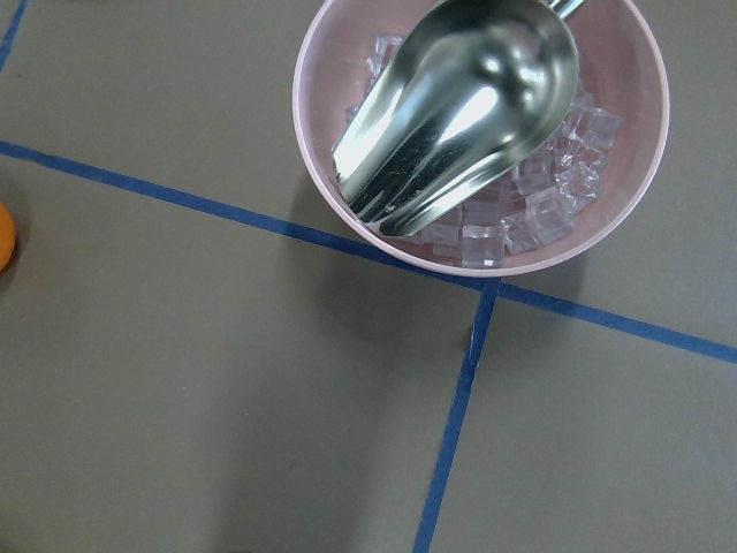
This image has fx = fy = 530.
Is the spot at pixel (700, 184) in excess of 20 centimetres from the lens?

yes

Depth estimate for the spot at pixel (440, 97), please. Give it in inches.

That's 12 inches.

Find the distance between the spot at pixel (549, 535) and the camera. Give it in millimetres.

Approximately 335 millimetres.

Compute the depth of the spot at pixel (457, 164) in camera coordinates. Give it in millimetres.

About 303 millimetres from the camera.

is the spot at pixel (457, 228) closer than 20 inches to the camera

yes

